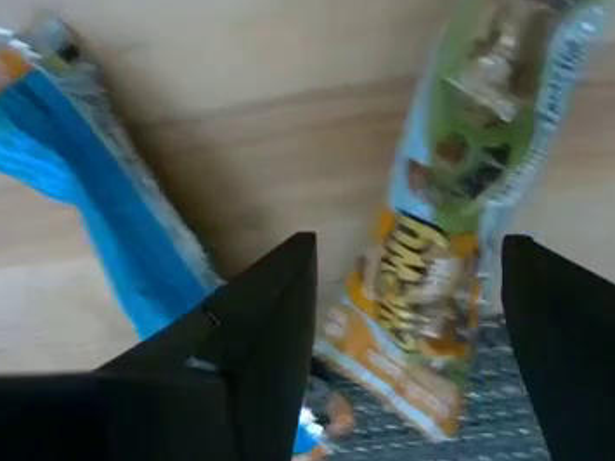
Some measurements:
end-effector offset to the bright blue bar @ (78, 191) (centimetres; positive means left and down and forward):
(+7.0, -0.8, +1.3)
